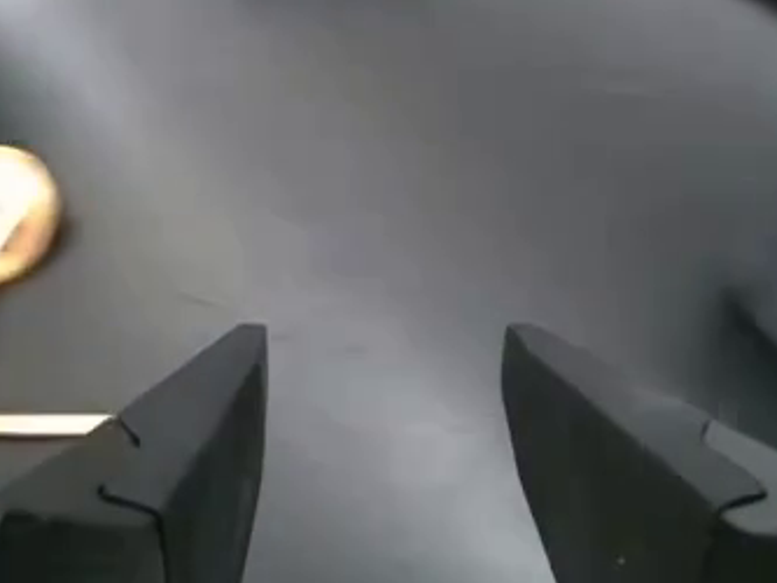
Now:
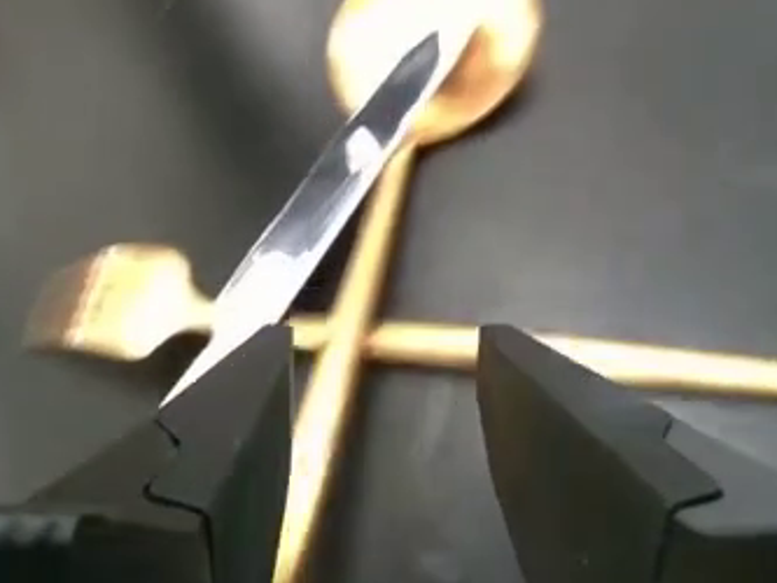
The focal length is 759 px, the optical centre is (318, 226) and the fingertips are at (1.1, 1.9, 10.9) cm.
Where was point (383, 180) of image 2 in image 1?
out of view
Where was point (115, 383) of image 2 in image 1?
out of view
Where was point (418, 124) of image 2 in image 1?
out of view
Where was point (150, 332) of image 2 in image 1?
out of view
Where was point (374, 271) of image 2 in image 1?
out of view
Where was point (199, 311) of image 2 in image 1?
out of view
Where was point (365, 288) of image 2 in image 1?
out of view
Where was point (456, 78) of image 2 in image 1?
[12, 241]
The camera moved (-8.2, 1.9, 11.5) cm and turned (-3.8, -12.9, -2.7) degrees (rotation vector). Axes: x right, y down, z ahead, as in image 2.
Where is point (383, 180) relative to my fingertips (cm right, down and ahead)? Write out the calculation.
Match in image 1: out of view, so can't triangulate
Depth ≈ 17.3 cm
Right of the camera = (x − centre x) × depth ÷ focal length = (383 − 318) × 17.3 ÷ 759 = 1.5 cm
Down from the camera = (y − centre y) × depth ÷ focal length = (180 − 226) × 17.3 ÷ 759 = -1.0 cm
Offset = (right, down, depth) − fingertips = (1.5, -1.0, 17.3) − (1.1, 1.9, 10.9) = (0.4, -2.9, 6.4) cm
Between the fingers? no
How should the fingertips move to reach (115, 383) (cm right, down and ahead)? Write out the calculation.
Match in image 1: out of view, so can't triangulate
Depth ≈ 17.6 cm
Right of the camera = (x − centre x) × depth ÷ focal length = (115 − 318) × 17.6 ÷ 759 = -4.7 cm
Down from the camera = (y − centre y) × depth ÷ focal length = (383 − 226) × 17.6 ÷ 759 = 3.6 cm
Offset = (right, down, depth) − fingertips = (-4.7, 3.6, 17.6) − (1.1, 1.9, 10.9) = (-5.8, 1.7, 6.7) cm
Between the fingers? no
